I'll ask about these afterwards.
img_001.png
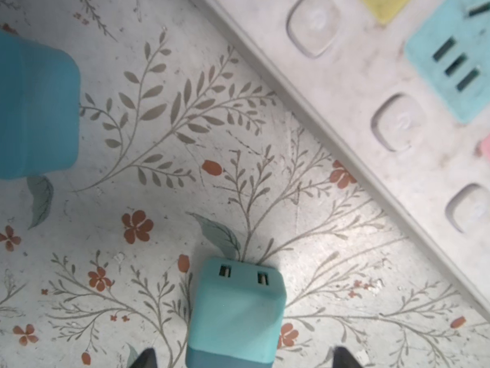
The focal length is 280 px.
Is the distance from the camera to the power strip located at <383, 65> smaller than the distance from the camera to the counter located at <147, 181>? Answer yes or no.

yes

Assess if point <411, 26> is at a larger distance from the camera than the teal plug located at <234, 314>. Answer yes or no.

no

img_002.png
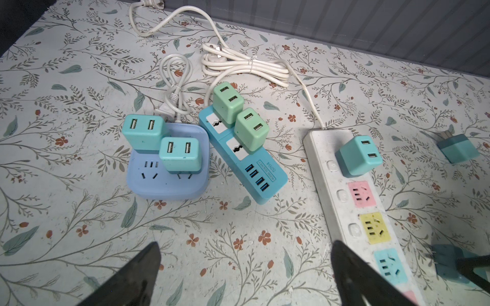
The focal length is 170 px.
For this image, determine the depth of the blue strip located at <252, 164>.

Somewhere near 0.239m.

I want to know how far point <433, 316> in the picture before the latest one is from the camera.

About 0.144m.

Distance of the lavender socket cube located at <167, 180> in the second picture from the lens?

Depth: 0.213m.

